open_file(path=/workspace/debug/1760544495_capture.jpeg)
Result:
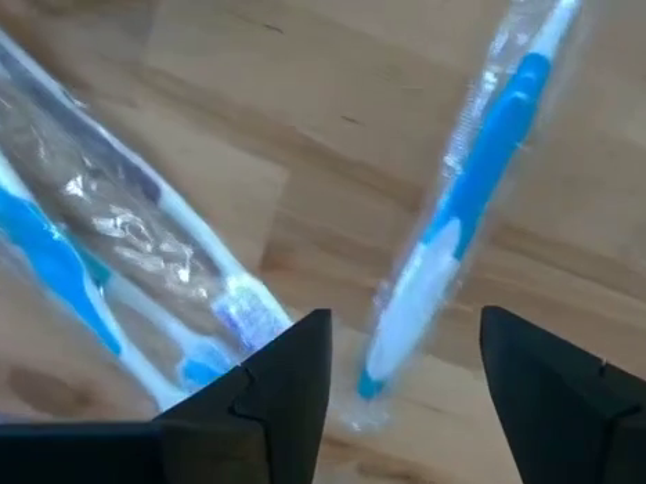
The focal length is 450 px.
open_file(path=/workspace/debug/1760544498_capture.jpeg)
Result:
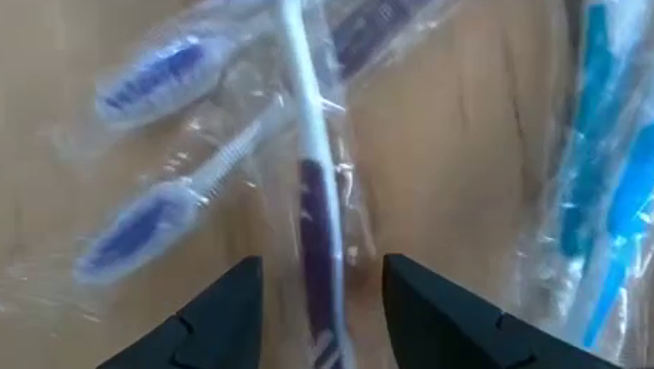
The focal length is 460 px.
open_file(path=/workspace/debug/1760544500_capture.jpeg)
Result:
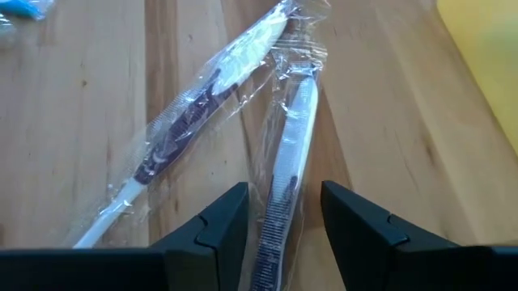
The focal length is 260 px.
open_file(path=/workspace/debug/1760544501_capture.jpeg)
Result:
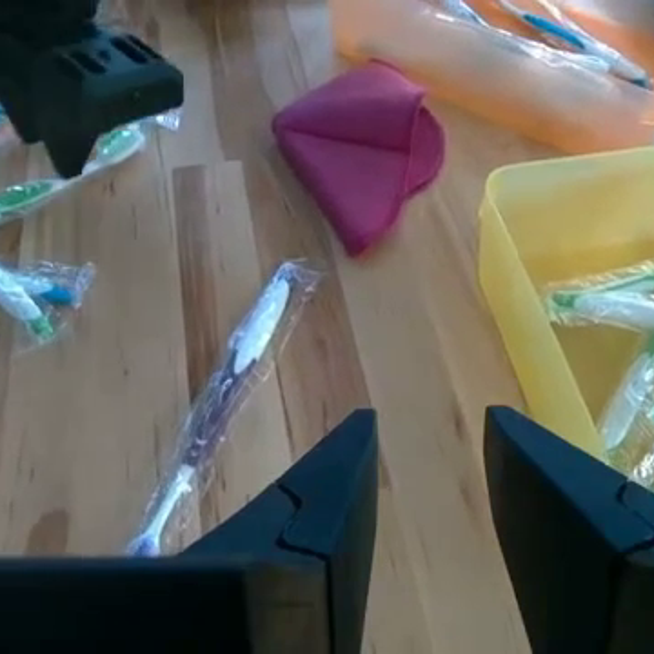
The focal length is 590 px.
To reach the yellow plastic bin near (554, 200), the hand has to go right.
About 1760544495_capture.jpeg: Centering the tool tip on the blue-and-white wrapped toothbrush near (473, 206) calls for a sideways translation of 0.7 inches right.
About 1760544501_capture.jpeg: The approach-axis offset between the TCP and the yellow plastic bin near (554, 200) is 8.8 inches.
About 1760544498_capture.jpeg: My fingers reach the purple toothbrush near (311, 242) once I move 0.2 inches left, 0.2 inches up and 0.2 inches forward.
